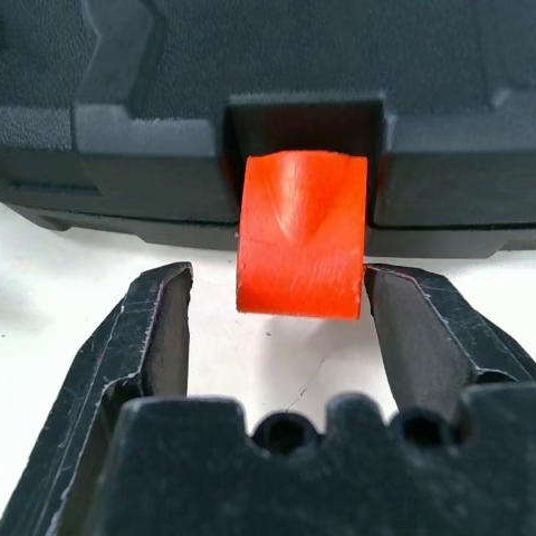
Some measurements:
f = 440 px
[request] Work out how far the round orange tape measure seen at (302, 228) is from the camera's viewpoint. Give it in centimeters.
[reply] Somewhere near 10.0 cm.
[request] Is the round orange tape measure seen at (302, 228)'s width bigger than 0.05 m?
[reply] no
